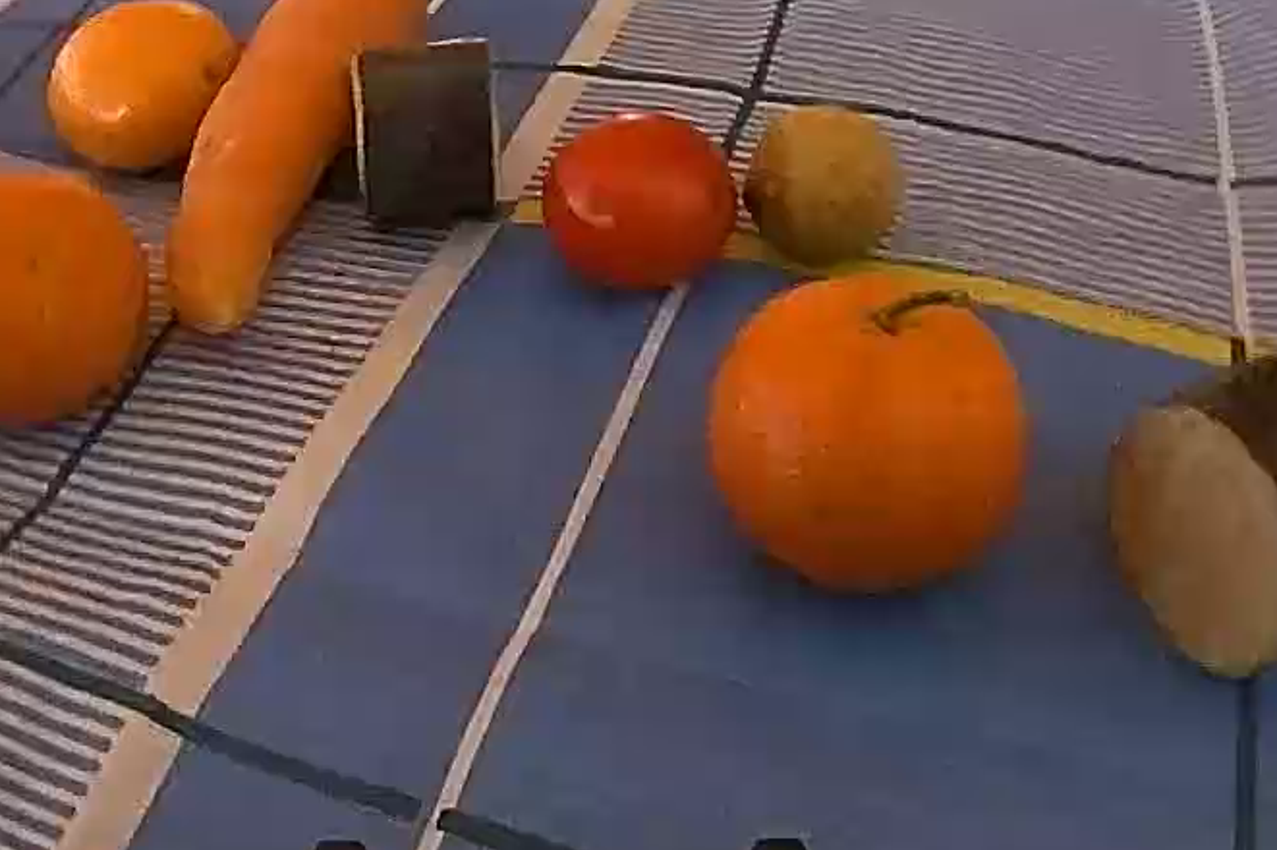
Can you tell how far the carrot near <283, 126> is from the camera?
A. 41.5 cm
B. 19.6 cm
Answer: B
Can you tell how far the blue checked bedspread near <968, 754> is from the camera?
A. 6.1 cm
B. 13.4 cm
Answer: B
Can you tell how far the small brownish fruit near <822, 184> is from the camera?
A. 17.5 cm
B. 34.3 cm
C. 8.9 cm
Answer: A
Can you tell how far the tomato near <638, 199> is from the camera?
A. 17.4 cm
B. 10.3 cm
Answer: A
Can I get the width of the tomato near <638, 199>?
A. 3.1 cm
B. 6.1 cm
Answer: A
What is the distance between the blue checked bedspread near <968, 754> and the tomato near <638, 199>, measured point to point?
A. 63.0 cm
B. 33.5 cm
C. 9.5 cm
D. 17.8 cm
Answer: C
